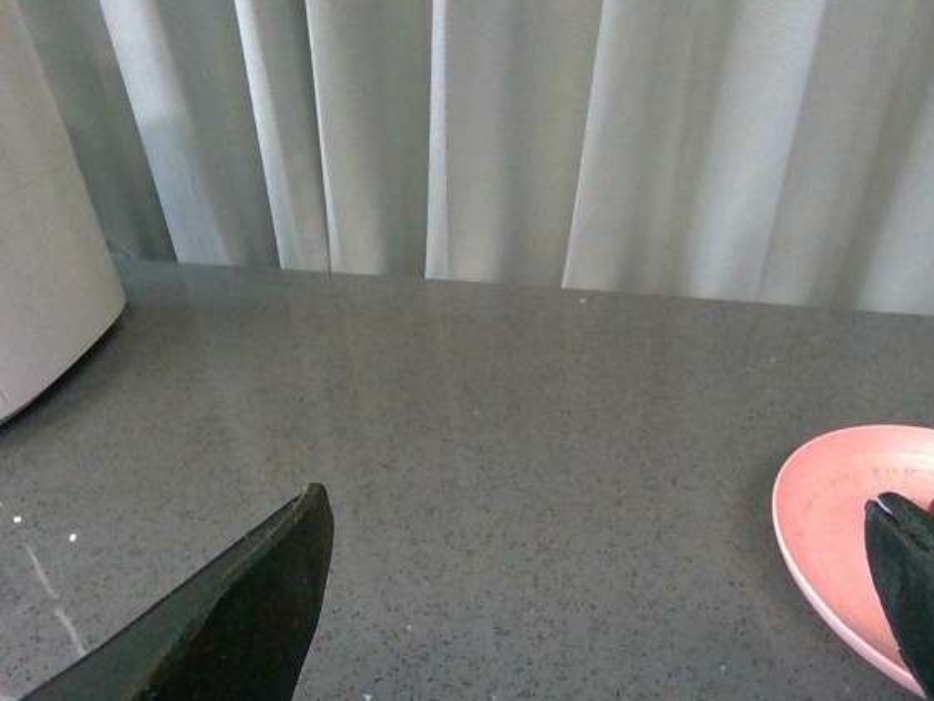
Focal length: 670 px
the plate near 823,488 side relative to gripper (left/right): right
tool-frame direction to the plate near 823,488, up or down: down
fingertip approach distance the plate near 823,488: 10.7 in
